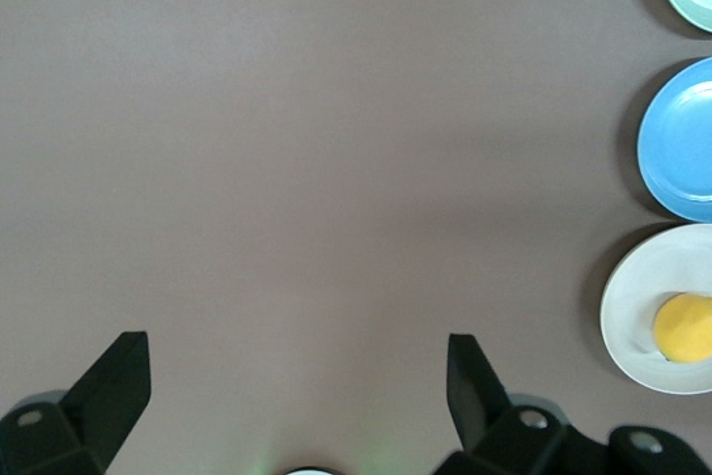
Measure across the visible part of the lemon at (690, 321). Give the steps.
Physical span ≈ 8.1 cm
Opposite edges: (690, 293), (690, 363)
Span in pixels = 363 − 293 = 70 px
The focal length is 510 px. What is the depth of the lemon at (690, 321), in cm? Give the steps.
Depth = focal length × physical span ÷ span in pixels = 510 × 8.1 ÷ 70 = 59.0 cm
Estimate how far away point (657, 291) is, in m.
0.626
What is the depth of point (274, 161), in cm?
62.3
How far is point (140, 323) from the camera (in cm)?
66.8
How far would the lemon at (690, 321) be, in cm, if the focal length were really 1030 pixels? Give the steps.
Depth = focal length × physical span ÷ span in pixels = 1030 × 8.1 ÷ 70 = 119.2 cm
